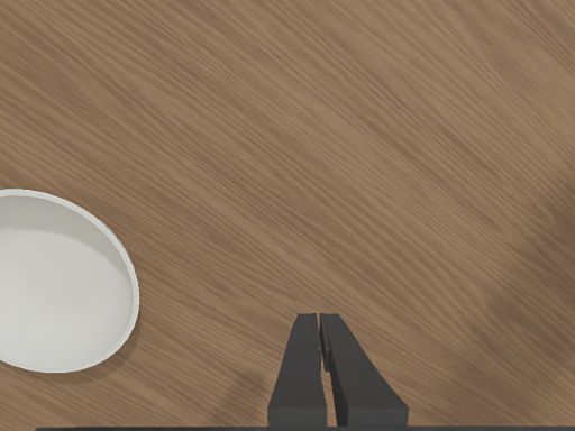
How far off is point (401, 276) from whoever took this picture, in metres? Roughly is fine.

Depth: 0.19 m.

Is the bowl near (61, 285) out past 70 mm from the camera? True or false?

True

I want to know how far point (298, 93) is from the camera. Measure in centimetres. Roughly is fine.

Its depth is about 16 cm.

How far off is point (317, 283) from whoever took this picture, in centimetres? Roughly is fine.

It's 19 cm away.

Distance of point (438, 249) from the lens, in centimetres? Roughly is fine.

Point (438, 249) sits about 18 cm away.

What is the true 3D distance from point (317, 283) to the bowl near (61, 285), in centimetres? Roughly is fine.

Roughly 15 cm in a straight line.

